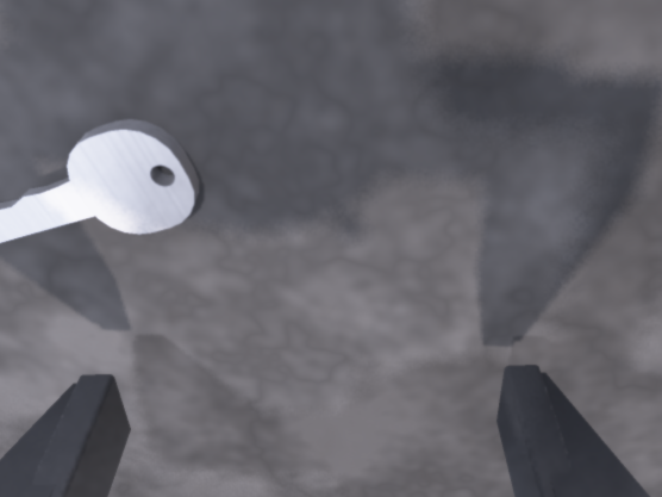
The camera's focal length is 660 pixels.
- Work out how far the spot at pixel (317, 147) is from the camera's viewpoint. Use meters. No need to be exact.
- 0.11 m.
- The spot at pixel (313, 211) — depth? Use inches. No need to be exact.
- 4 in.
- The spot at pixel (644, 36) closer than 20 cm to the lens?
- Yes.
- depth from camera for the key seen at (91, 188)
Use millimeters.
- 110 mm.
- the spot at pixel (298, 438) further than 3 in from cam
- Yes.
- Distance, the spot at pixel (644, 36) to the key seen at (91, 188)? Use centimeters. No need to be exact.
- 9 cm.
